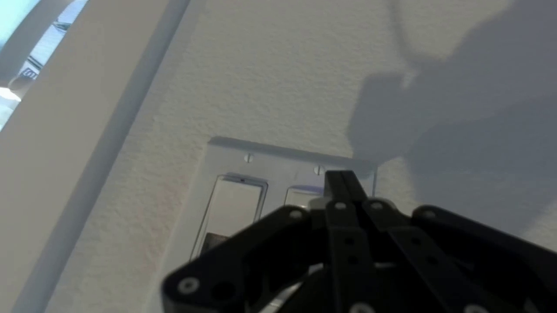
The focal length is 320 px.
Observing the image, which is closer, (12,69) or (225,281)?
(225,281)

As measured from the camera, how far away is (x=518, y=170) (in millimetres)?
201

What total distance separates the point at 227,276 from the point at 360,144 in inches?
5.90

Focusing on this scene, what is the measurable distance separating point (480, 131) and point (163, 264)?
219 millimetres

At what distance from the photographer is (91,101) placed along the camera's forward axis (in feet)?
0.754

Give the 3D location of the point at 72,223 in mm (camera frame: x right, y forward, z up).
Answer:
(-129, 198, -41)

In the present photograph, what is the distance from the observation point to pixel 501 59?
0.784 ft

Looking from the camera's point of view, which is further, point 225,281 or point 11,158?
point 11,158

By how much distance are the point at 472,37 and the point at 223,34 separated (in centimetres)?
19.9

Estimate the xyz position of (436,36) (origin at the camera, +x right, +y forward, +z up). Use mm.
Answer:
(123, 253, 96)

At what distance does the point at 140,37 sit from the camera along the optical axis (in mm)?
254

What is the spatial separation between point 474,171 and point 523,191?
0.029 m

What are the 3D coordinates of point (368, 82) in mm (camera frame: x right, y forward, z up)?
(65, 238, 55)

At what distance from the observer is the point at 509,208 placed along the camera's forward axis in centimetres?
19.1

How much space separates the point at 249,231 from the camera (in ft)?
0.361

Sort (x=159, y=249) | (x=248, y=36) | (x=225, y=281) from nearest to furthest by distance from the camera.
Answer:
1. (x=225, y=281)
2. (x=159, y=249)
3. (x=248, y=36)

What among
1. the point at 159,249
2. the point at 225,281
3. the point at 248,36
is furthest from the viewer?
the point at 248,36

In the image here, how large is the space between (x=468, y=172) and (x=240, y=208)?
0.145 metres

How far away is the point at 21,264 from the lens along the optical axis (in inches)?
7.15

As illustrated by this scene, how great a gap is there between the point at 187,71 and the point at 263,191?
0.122 m

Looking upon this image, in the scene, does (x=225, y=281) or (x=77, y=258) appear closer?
(x=225, y=281)

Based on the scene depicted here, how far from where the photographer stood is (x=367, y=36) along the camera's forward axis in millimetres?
257

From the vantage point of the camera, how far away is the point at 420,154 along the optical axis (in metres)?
0.210
